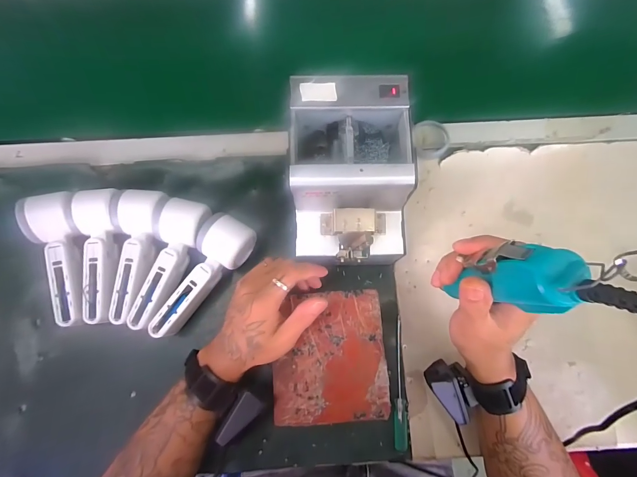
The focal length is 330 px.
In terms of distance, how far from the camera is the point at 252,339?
1.097 ft

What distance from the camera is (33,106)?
98.6 cm

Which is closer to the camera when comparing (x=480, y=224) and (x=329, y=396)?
(x=329, y=396)

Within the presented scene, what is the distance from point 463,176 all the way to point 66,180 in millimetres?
550

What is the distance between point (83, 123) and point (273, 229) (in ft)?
3.406

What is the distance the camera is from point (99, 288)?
39.7 centimetres

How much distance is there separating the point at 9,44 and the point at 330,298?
117.8cm

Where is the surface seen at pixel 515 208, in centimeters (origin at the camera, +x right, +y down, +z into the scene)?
(27.6, -4.2, 44.9)

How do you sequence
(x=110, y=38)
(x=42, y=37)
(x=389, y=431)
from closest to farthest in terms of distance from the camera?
(x=389, y=431)
(x=42, y=37)
(x=110, y=38)

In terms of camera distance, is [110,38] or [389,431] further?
[110,38]

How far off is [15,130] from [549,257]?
4.101 ft

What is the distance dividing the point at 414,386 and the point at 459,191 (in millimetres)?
267

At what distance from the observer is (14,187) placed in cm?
46.6

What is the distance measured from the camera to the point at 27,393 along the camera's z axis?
1.324 feet

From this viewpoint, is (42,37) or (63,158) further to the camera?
(42,37)

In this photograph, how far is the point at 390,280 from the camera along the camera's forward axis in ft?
1.407

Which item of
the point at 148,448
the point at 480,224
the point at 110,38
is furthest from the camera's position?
the point at 110,38

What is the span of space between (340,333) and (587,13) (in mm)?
1313

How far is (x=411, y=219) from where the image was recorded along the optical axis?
0.447 metres

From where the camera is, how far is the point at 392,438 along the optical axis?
0.380m

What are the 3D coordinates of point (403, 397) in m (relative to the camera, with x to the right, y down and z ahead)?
(0.104, 0.194, 0.388)

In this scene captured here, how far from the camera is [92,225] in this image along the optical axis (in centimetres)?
40.6

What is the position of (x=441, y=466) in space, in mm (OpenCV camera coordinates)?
(200, 372, 514)
